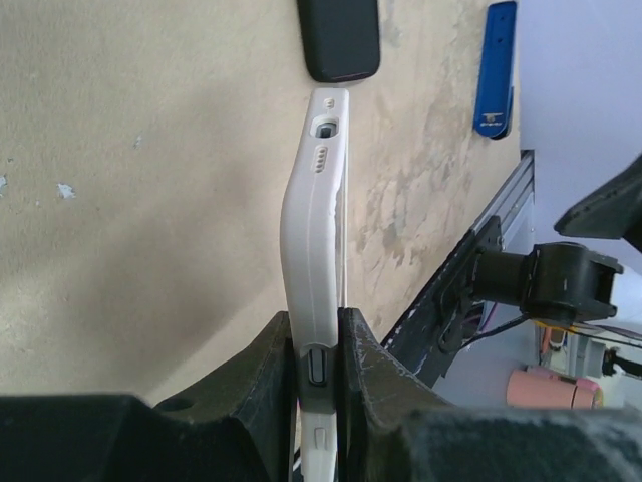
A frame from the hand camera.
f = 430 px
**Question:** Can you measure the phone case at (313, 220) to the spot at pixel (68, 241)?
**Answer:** 13.3cm.

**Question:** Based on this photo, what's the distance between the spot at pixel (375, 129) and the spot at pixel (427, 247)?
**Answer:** 15.7cm.

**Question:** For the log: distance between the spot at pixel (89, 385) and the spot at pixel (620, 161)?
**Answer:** 72.4cm.

